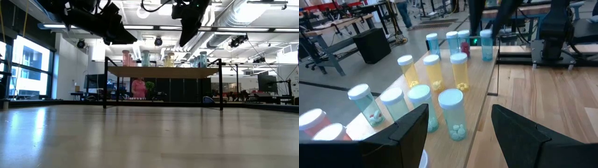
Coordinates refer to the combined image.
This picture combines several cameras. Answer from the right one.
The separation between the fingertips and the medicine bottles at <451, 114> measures 0.049 metres.
